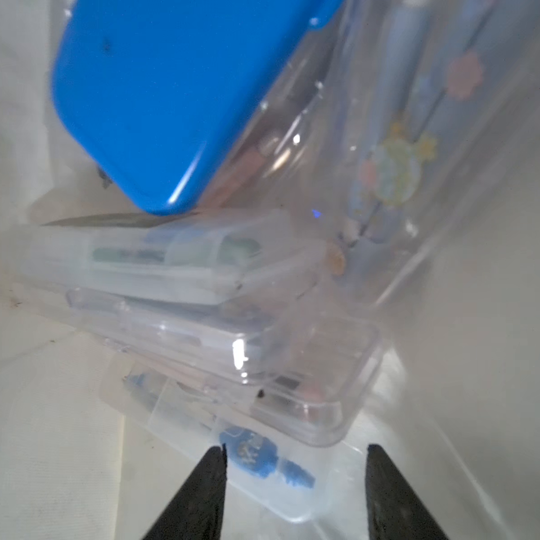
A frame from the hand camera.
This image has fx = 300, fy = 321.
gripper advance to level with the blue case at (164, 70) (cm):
2.4
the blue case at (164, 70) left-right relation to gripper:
left
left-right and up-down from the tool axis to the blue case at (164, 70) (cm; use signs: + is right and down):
-3.2, -9.8
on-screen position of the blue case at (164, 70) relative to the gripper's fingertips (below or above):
above
